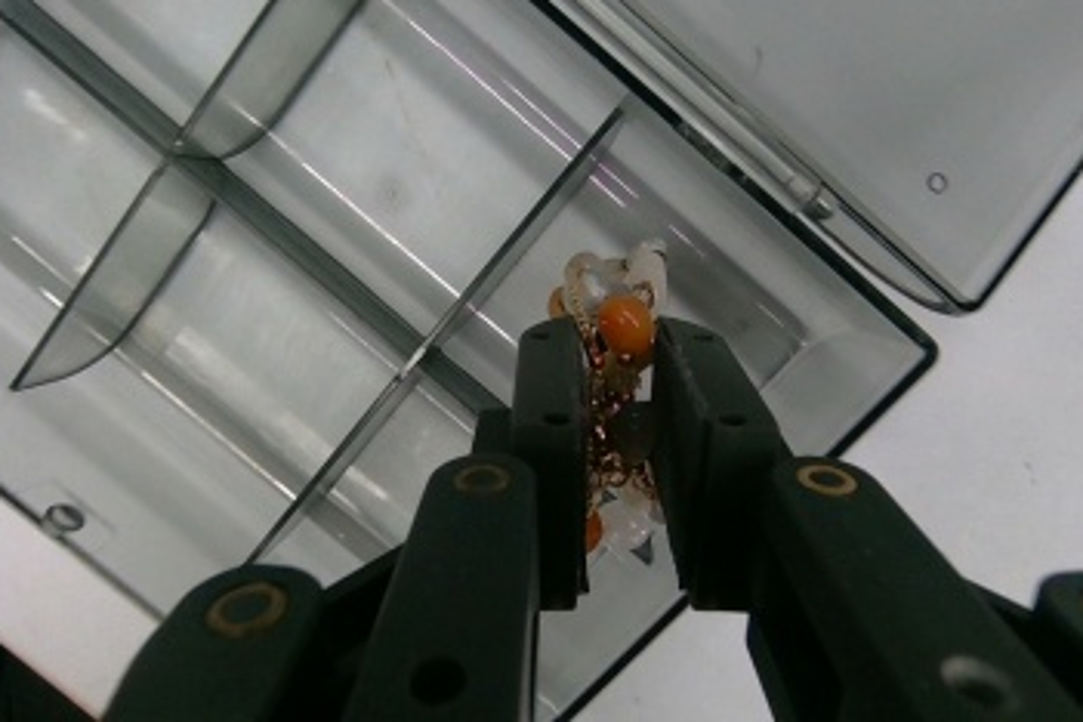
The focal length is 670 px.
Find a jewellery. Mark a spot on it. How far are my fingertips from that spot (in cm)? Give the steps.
Where the fingertips would meet: at (613, 390), depth ≈ 11.2 cm
Jewellery: at (621, 325), depth ≈ 9.5 cm
Ahead = object depth - fingertip depth = 9.5 - 11.2 = -1.7 cm
Right of the fingertips ≈ 0.0 cm
Down from the fingertips ≈ -1.0 cm
Total distance = √(ahead² + right² + down²) = √((-1.7)² + 0.0² + (-1.0)²) = 2.0 cm
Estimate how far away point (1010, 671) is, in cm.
4.7
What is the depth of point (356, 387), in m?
0.15
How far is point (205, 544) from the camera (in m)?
0.17
